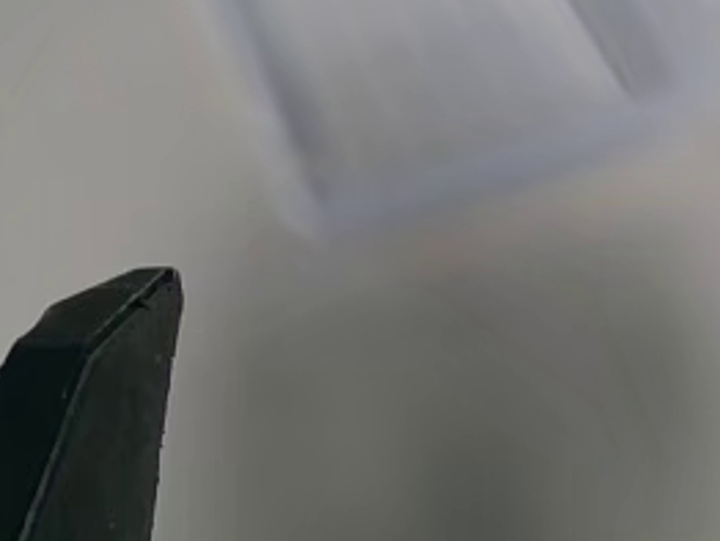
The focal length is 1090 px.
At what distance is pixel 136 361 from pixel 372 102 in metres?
0.158

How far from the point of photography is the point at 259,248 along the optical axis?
9.56 inches

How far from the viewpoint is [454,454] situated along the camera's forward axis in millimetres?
217

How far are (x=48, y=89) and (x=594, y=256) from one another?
0.139m

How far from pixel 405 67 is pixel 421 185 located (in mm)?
35

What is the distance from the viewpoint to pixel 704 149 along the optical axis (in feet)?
0.831

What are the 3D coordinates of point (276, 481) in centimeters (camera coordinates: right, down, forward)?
(-1.7, 4.2, 21.6)

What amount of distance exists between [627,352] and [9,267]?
136mm

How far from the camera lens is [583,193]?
0.249 metres

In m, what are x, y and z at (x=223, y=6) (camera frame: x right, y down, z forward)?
(-0.036, -0.069, 0.280)

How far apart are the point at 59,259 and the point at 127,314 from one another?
0.137 m

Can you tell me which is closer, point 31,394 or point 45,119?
point 31,394

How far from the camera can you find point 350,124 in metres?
0.258

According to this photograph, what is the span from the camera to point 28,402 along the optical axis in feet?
0.313

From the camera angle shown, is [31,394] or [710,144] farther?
[710,144]

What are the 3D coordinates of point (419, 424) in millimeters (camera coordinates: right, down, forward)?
(12, 31, 221)

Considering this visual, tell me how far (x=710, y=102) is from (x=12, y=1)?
0.180 meters

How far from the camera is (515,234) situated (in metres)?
0.243

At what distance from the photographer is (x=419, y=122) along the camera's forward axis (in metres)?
0.256

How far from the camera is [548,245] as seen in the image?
24.2 centimetres
